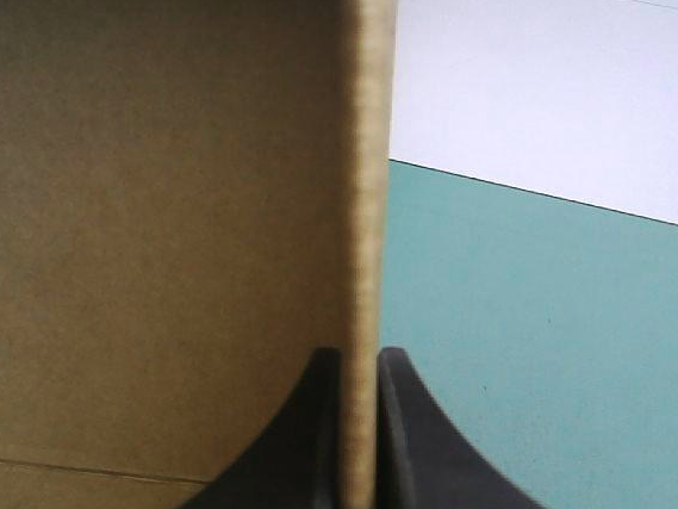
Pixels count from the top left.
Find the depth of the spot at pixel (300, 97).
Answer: 6.0 in
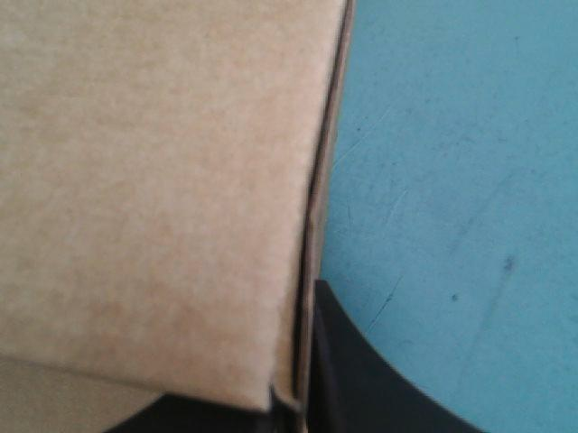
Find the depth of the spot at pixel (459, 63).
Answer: 11.3 in
